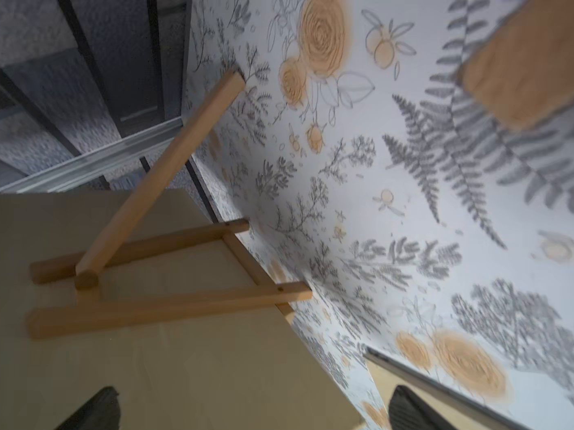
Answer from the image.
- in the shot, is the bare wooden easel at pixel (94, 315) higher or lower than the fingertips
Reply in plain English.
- The bare wooden easel at pixel (94, 315) is higher in the shot.
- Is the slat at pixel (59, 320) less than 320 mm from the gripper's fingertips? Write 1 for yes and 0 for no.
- 1
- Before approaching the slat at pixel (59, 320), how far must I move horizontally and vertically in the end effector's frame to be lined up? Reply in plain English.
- The sideways and vertical offset from the gripper's axis to the slat at pixel (59, 320) is 165 mm left and 69 mm down.
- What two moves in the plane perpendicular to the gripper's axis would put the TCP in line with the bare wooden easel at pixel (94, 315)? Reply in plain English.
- To line the gripper up with the bare wooden easel at pixel (94, 315) in its own frame, it should move 140 mm left and 71 mm down.
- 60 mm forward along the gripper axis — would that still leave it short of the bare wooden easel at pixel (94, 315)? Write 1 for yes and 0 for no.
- 1
